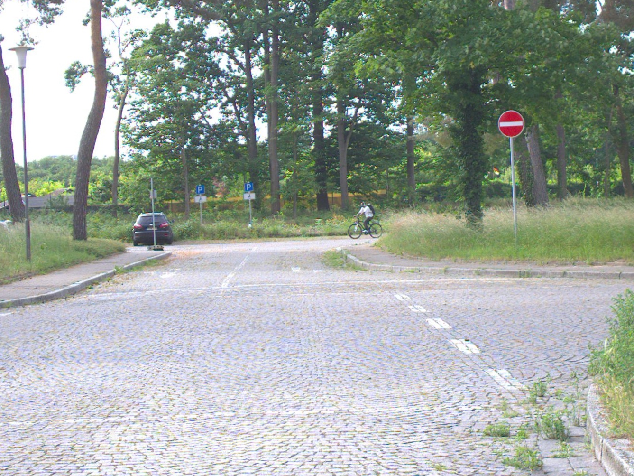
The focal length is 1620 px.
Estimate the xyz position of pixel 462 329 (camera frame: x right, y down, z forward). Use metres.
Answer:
(1.66, 1.04, 18.60)

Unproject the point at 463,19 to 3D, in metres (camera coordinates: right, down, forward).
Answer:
(3.54, -5.27, 39.34)

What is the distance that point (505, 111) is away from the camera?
40.3 meters

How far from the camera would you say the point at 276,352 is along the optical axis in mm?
16321

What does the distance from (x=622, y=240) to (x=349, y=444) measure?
24.2 meters

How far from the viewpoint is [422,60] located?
39.2 metres

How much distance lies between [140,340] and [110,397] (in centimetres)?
534

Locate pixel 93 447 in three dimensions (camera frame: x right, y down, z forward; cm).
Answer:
(-141, 131, 1026)

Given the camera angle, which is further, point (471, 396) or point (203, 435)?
point (471, 396)

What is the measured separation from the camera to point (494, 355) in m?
15.6

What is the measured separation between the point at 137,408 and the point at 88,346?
5821 millimetres

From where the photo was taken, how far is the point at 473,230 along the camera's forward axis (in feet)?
130

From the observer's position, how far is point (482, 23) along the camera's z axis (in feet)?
127

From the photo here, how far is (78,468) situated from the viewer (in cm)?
945

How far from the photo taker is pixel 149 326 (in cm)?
2047

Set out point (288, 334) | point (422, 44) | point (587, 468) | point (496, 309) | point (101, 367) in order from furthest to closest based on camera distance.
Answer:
point (422, 44), point (496, 309), point (288, 334), point (101, 367), point (587, 468)

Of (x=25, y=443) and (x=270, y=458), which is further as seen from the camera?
(x=25, y=443)

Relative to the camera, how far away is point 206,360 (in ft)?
51.3

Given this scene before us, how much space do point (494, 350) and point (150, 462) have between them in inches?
274

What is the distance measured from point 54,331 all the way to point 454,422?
32.8 feet

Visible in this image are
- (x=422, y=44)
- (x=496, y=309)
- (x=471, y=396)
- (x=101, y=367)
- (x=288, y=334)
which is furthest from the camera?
(x=422, y=44)

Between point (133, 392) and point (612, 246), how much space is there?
2169 centimetres

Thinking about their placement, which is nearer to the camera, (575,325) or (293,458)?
(293,458)
